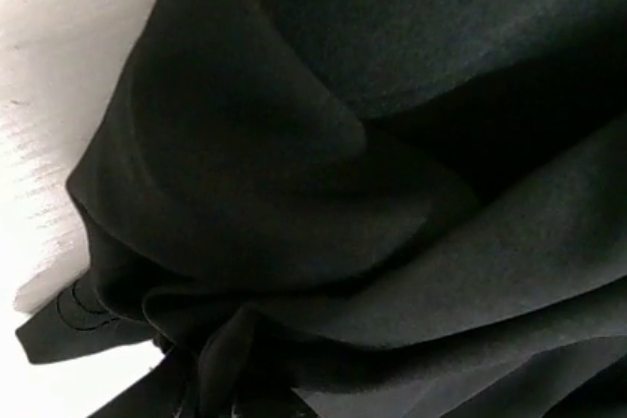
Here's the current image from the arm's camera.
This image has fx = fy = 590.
Q: Under 100 millimeters from my fingertips to the trousers at [406, 173]? Answer yes or no.
A: Yes.
